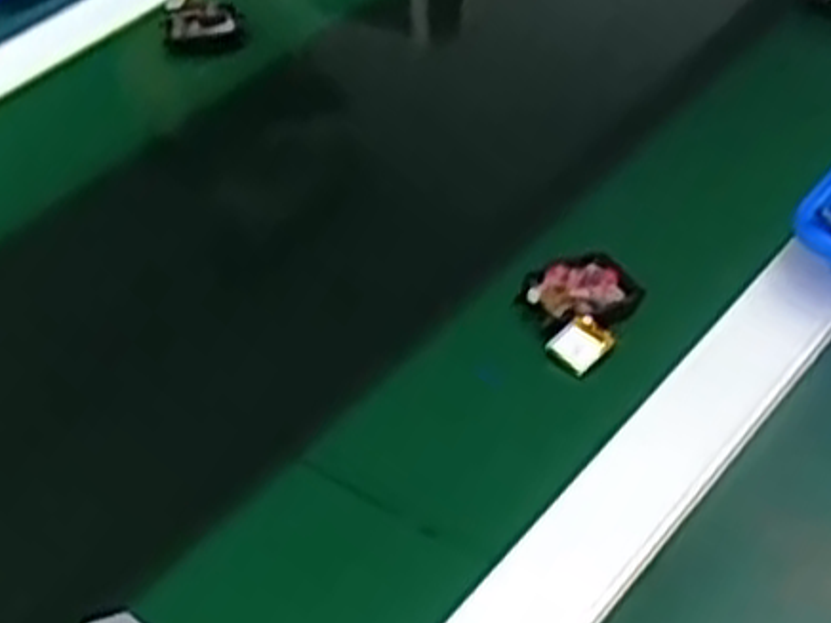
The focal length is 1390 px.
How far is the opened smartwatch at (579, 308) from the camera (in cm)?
58.6
